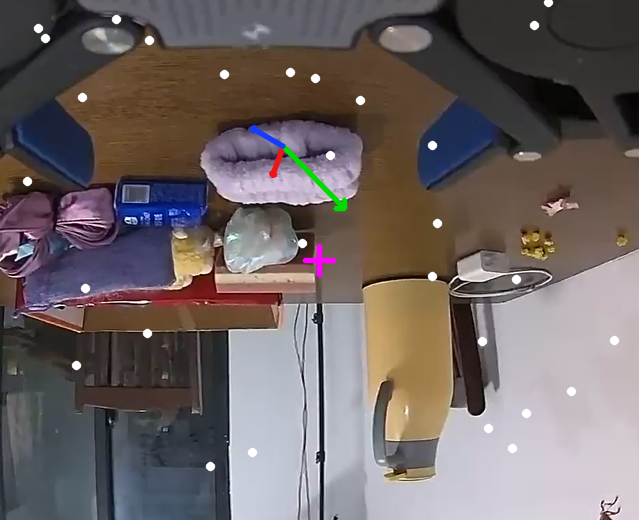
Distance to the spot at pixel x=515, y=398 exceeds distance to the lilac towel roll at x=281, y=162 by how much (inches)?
26.2 inches
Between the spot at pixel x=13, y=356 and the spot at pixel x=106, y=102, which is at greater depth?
The spot at pixel x=13, y=356
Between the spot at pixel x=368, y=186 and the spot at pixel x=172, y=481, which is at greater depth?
The spot at pixel x=172, y=481
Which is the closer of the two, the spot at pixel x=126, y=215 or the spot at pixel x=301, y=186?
The spot at pixel x=301, y=186
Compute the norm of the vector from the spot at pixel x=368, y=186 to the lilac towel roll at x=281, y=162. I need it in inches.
5.4 inches
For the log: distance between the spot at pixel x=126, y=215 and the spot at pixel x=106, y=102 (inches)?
5.2 inches
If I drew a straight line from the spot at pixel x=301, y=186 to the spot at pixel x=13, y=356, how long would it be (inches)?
94.3 inches
